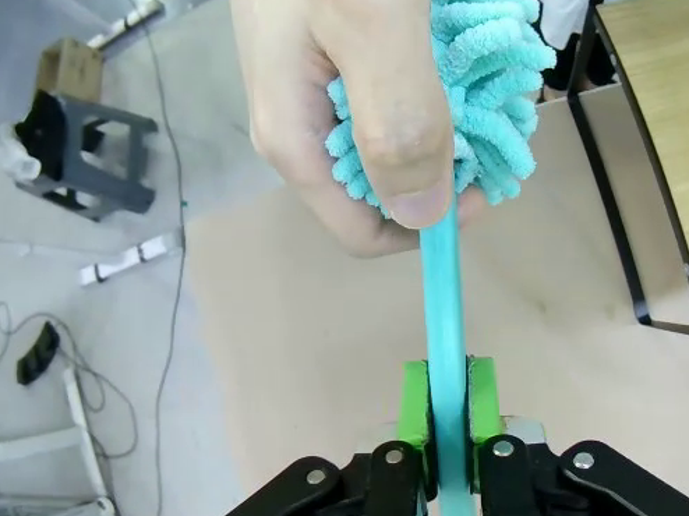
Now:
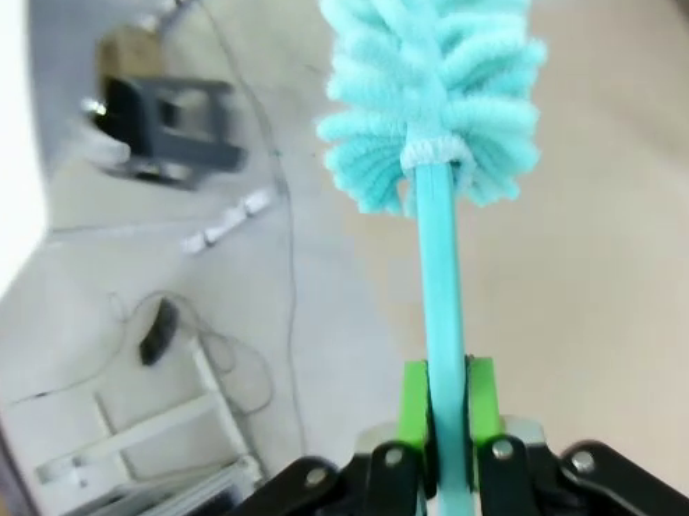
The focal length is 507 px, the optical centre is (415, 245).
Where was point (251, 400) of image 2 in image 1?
[115, 445]
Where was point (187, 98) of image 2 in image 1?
[112, 128]
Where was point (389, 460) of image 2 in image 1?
on the gripper
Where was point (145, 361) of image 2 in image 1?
[21, 380]
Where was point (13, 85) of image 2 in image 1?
out of view
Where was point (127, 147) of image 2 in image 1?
[38, 164]
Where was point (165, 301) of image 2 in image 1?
[48, 325]
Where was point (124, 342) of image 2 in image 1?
[4, 354]
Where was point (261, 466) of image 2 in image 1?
[116, 512]
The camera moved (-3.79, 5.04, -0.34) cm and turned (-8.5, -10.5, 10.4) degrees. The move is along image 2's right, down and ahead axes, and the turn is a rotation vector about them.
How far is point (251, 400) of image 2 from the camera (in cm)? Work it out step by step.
Match in image 1: (115, 445)
Lens distortion: too large to triangulate
Estimated depth ≈ 170.8 cm
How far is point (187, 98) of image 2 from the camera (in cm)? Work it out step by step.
Match in image 1: (112, 128)
Lens distortion: too large to triangulate
Estimated depth ≈ 170.1 cm
